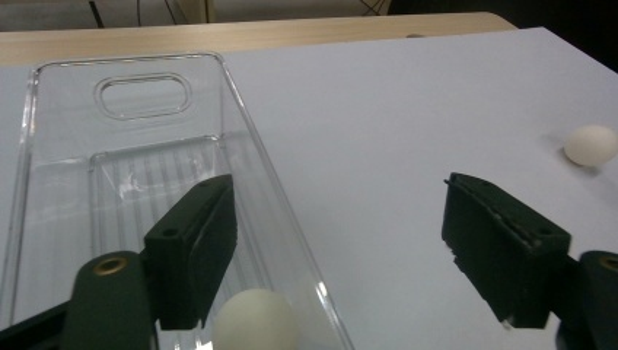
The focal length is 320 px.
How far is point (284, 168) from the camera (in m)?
0.250
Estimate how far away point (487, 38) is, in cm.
47.1
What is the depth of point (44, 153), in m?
0.209
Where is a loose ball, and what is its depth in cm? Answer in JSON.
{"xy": [591, 145], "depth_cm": 29.2}
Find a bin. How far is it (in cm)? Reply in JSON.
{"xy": [263, 225], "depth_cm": 21.5}
